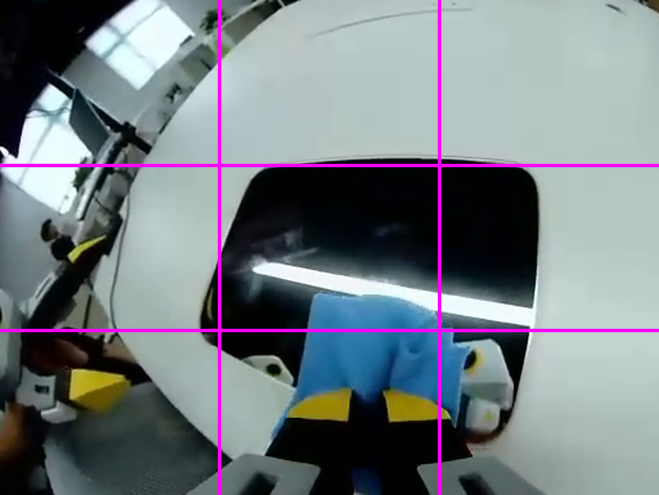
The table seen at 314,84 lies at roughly 28.7 cm from the camera.
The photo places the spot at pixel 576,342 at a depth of 8.6 cm.
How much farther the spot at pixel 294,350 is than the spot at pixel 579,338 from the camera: 6.9 cm.
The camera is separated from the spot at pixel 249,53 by 53.8 cm.
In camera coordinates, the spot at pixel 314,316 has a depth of 13.8 cm.
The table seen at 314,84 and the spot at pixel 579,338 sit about 34.8 cm from each other.
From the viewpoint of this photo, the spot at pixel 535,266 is 10.7 cm away.
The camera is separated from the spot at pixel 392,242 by 15.2 cm.
